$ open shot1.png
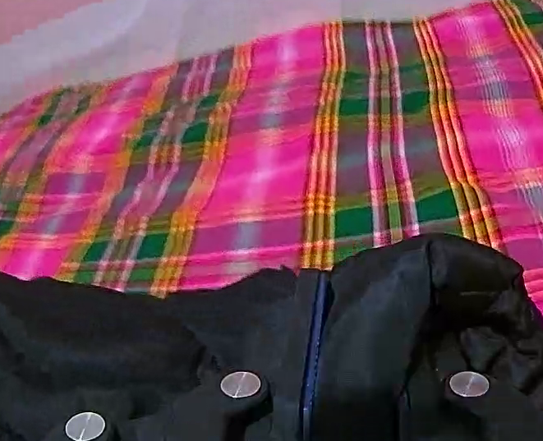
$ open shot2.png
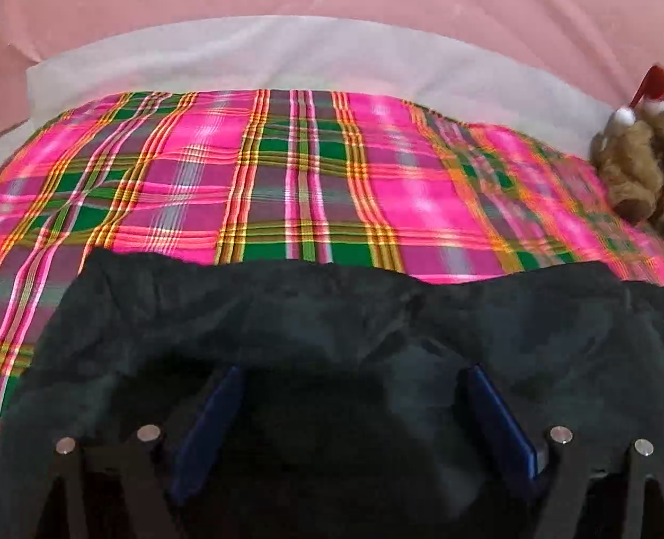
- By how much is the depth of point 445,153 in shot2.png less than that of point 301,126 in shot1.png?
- 5.0 in
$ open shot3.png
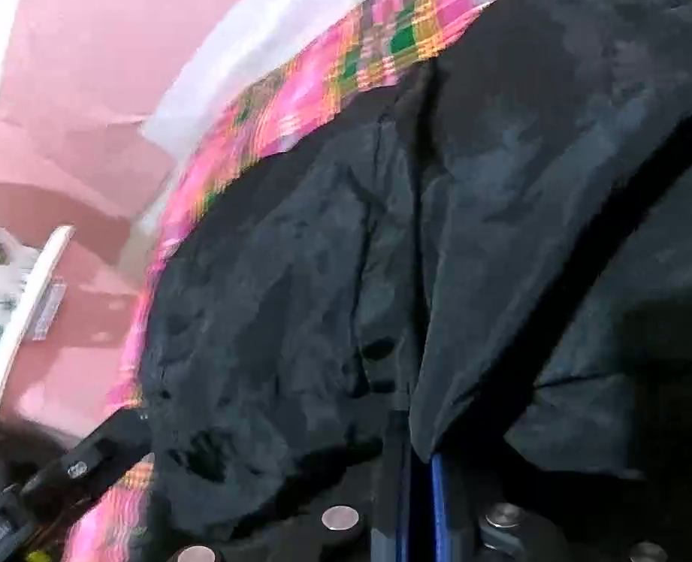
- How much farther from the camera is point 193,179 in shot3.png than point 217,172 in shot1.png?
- 7.0 in
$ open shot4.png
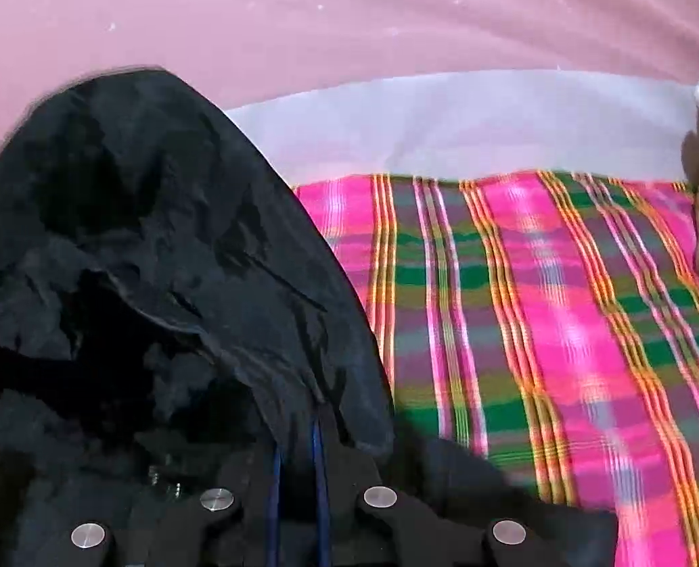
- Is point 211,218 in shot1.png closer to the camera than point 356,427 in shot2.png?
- Nope
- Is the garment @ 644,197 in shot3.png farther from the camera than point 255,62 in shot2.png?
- Nope
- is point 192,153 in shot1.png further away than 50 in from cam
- Nope
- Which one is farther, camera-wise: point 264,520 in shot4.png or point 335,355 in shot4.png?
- Point 335,355 in shot4.png
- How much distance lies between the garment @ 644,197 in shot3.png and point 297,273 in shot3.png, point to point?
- 4.8 in
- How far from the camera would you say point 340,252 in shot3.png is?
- 6.5 in
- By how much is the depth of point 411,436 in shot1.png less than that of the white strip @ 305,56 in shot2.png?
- 16.8 in
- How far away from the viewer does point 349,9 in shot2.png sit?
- 17.2 in
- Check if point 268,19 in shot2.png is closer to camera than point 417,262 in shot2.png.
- Nope
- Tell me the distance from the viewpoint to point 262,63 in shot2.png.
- 19.6 in
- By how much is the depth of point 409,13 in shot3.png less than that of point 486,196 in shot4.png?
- 3.6 in
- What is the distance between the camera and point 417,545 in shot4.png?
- 2.4 in
